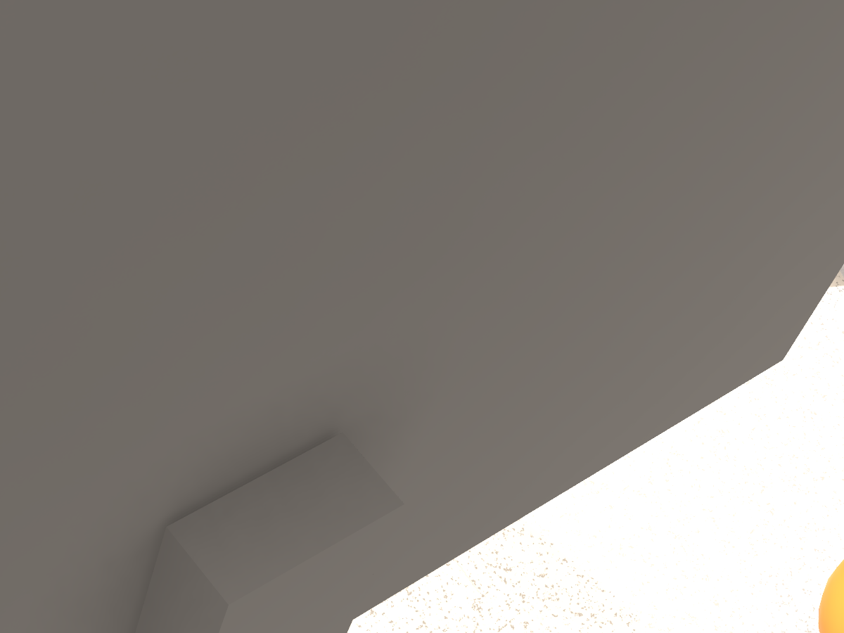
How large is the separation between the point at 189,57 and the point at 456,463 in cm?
27.1

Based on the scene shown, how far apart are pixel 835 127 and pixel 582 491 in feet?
1.029

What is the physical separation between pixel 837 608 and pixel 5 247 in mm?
546

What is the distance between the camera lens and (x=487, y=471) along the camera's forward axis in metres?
0.632

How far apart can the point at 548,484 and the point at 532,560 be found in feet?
0.598

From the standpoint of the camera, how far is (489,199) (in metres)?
0.483

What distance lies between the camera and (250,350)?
457 millimetres

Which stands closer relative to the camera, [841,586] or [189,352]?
[189,352]

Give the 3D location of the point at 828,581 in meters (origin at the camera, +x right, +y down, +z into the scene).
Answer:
(0.167, 0.108, 0.853)

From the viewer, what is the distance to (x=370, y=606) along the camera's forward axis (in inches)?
25.76

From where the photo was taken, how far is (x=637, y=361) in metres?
0.652

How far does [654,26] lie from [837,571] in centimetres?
42.8

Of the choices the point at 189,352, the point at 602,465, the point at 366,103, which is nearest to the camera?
the point at 366,103

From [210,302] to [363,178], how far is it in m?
0.041

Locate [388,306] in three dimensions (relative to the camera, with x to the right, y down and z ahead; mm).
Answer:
(-8, -2, 489)

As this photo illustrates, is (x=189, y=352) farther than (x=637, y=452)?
No

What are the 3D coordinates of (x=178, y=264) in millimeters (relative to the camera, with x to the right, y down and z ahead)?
(-47, -10, 406)

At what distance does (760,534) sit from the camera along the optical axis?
902 mm

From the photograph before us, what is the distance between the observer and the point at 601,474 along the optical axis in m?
0.900

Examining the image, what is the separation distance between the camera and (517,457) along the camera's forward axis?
642 mm

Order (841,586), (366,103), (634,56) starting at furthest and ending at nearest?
(841,586) > (634,56) > (366,103)

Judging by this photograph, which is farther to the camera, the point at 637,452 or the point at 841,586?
the point at 637,452

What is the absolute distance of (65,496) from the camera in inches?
17.67
